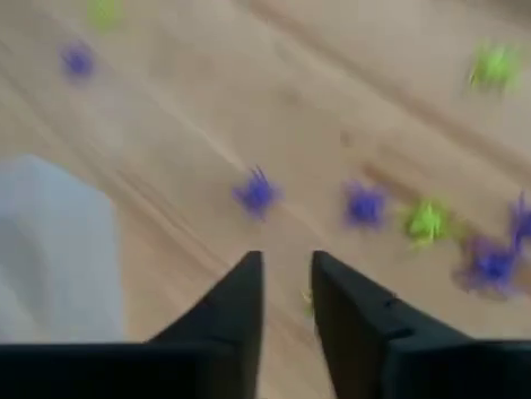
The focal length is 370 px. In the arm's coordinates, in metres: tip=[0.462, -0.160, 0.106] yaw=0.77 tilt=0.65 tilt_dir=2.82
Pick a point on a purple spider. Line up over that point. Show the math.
Purple spider: at (258, 193)
Spot straight below the gripper: (337, 272)
Offset right in the image ≈ -0.047 m
Offset up in the image ≈ 0.048 m
Image right, in the arm's axes = (cos(yaw), sin(yaw)) = (cos(0.77), sin(0.77)) = (0.718, 0.696)
Image up, in the arm's axes = (-sin(yaw), cos(yaw)) = (-0.696, 0.718)
Move = offset right · image right + offset up · image up = -0.047 · (0.718, 0.696) + 0.048 · (-0.696, 0.718) = (-0.067, 0.002) m
Goal = tip + move = (0.462, -0.160) + (-0.067, 0.002) = (0.395, -0.158) m
Distance to move = √((-0.067)² + 0.002²) = 0.067 m
Already lined up (within 0.02 m)? 0.067 ≥ 0.02, so no
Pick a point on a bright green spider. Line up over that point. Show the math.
Bright green spider: at (496, 66)
Spot straight below the gripper: (337, 272)
Offset right in the image ≈ 0.091 m
Offset up in the image ≈ 0.111 m
Image right, in the arm's axes = (cos(yaw), sin(yaw)) = (cos(0.77), sin(0.77)) = (0.718, 0.696)
Image up, in the arm's axes = (-sin(yaw), cos(yaw)) = (-0.696, 0.718)
Move = offset right · image right + offset up · image up = 0.091 · (0.718, 0.696) + 0.111 · (-0.696, 0.718) = (-0.012, 0.143) m
Goal = tip + move = (0.462, -0.160) + (-0.012, 0.143) = (0.450, -0.017) m
Distance to move = √((-0.012)² + 0.143²) = 0.144 m
Already lined up (within 0.02 m)? 0.144 ≥ 0.02, so no
